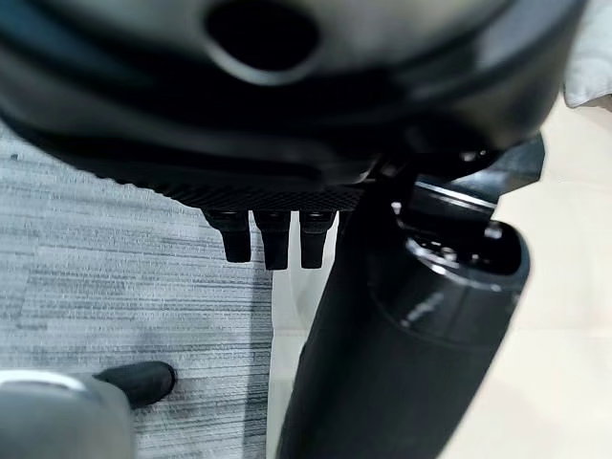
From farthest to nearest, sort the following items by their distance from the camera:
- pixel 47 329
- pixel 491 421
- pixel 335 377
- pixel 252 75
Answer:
1. pixel 47 329
2. pixel 491 421
3. pixel 335 377
4. pixel 252 75

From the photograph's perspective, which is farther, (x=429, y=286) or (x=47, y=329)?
(x=47, y=329)

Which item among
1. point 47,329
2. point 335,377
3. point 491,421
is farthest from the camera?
point 47,329

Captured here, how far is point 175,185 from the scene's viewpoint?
2.48 inches

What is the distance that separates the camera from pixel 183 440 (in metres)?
0.54

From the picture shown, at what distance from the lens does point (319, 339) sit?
3.05 inches

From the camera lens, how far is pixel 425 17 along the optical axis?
3.9cm

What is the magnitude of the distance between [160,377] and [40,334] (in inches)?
9.15

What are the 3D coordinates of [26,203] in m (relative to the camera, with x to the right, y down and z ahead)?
(-0.553, -0.070, 0.541)

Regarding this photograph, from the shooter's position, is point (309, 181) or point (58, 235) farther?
point (58, 235)

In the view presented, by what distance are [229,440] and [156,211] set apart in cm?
47.5

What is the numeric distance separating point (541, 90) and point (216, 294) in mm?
622

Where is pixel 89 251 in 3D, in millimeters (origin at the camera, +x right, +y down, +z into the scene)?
(-441, 20, 555)

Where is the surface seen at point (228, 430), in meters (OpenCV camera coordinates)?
(-0.179, 0.370, 0.566)

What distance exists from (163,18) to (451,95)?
42 millimetres

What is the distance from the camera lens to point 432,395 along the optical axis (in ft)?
0.21

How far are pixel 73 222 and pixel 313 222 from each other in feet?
2.11

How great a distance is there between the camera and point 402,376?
62 millimetres

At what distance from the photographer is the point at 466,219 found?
0.203 ft

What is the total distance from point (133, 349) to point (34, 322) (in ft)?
0.56

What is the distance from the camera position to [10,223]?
1.735 feet

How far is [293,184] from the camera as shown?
6.4 centimetres

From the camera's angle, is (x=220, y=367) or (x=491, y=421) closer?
(x=491, y=421)
